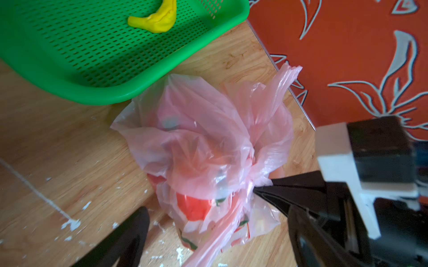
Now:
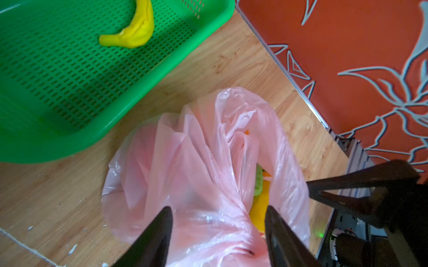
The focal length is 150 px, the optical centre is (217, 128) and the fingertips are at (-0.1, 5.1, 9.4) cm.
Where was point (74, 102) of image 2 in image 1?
[100, 70]
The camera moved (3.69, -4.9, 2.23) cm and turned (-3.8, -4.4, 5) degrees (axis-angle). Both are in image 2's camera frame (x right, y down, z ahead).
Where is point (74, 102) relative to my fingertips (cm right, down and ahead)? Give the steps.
Same point in image 1: (100, 70)
Lens distortion: small
Corrected for the turn = (100, 70) rotated by (3.8, 4.4, -5) degrees = (110, 72)
Parallax in x = 110 - 74 = 36 px
Pixels from centre = 110 - 217 = -107 px
Depth = (focal length · move right - pixels from centre · move ahead) / parallax = (150 · 3.69 - (-107) · 2.23) / 36 = (553.5 - (-238.61)) / 36 = 792.11 / 36 = 22.0 cm
Right of the camera ≈ -21.1 cm
Down from the camera ≈ -3.5 cm
Offset = (right, down, depth) - fingertips = (-21.1, -3.5, 22.0) - (-0.1, 5.1, 9.4) = (-21.0, -8.6, 12.6) cm
Is that point where the fingertips would close? no
